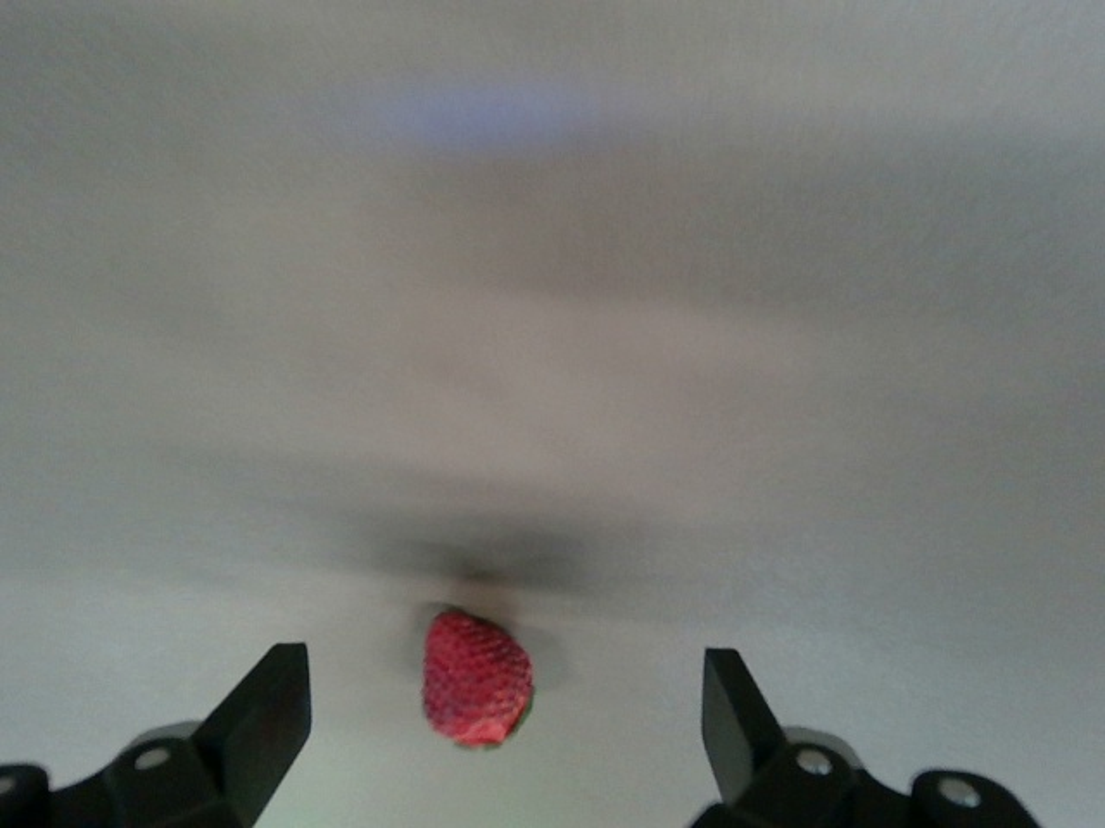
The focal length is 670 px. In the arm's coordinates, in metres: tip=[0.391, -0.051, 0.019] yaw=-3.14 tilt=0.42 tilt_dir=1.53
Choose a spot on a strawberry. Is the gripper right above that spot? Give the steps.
Strawberry: pixel (477, 671)
Where the gripper would land: (519, 575)
Gap right in the picture: about -0.011 m
Gap up in the picture: about -0.018 m
Picture right, in the arm's axes = (cos(yaw), sin(yaw)) = (cos(-3.14), sin(-3.14)) = (-1.000, -0.002)
Picture up, in the arm's axes = (-sin(yaw), cos(yaw)) = (0.002, -1.000)
Move = gap right * picture right + gap up * picture up = -0.011 * (-1.000, -0.002) + (-0.018) * (0.002, -1.000) = (0.011, 0.018) m
Goal = tip + move = (0.391, -0.051) + (0.011, 0.018) = (0.402, -0.033) m
Distance to move = sqrt(0.011^2 + 0.018^2) = 0.021 m
Lined up (within 0.02 m)? 0.021 >= 0.02, so no
